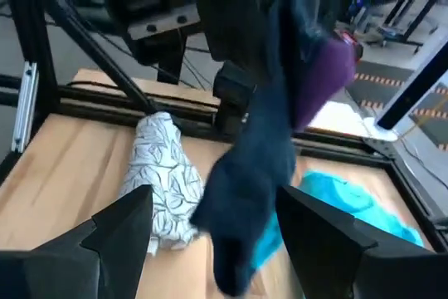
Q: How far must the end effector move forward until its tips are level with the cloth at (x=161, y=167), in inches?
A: About 12.0 in.
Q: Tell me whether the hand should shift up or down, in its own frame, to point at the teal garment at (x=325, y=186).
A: It's down.
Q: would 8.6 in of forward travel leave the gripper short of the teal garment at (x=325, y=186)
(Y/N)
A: Y
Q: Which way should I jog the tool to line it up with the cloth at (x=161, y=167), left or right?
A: Confirmed: left.
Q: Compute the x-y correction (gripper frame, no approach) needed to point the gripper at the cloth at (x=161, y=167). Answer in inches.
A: It's 2.1 in to the left and 4.9 in down.
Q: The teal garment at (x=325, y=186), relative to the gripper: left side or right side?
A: Should be right.
